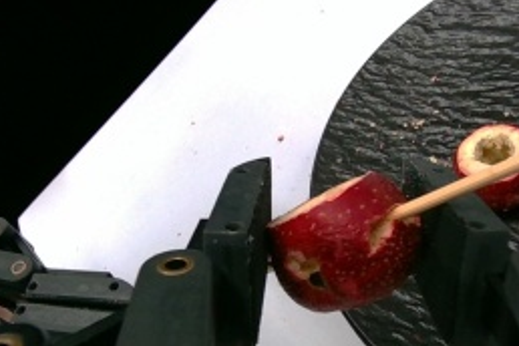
To get the round black plate located at (483, 63) more centred, should the arm rotate the camera a bit right? yes
If you read the photo like a line of English text, does the round black plate located at (483, 63) come after or before the middle? after
